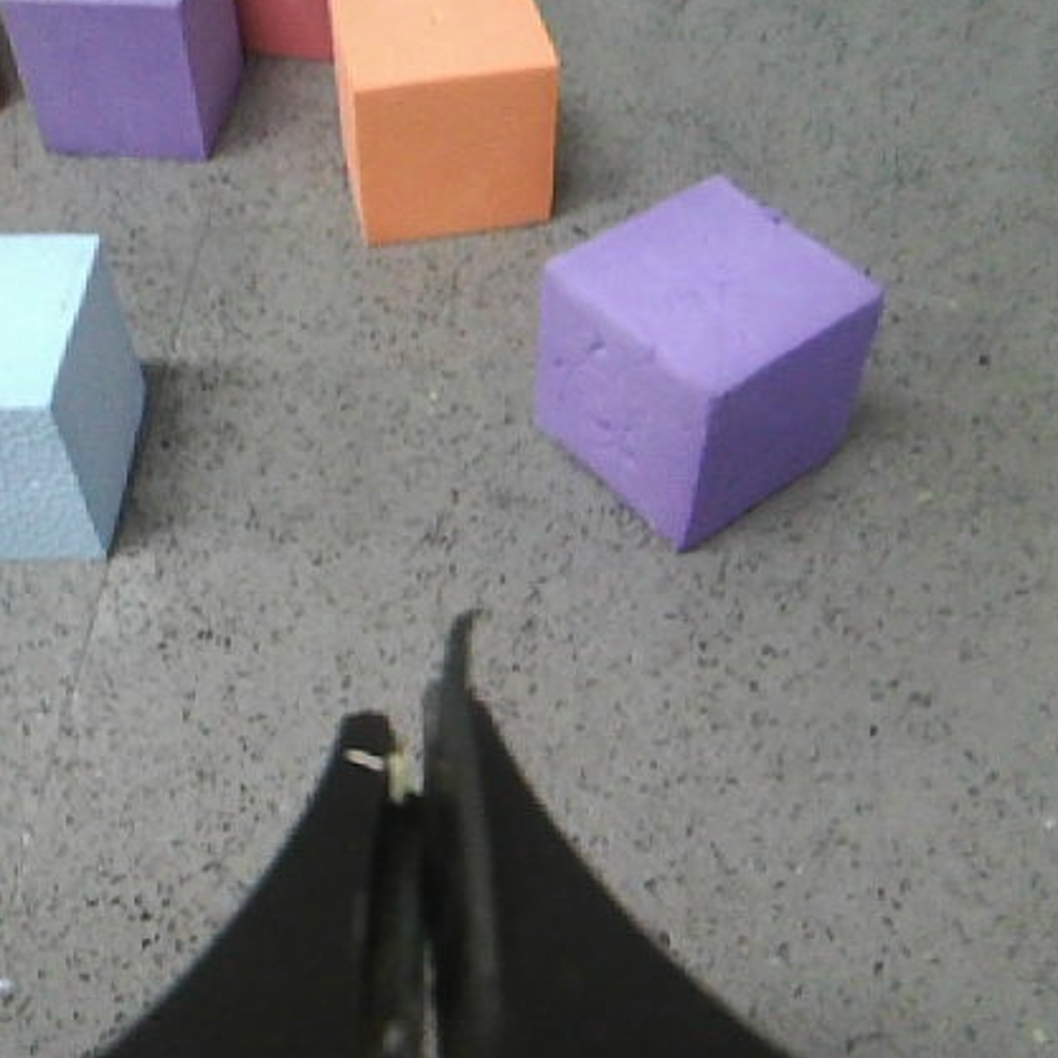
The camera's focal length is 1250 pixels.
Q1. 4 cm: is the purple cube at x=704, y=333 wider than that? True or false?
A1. true

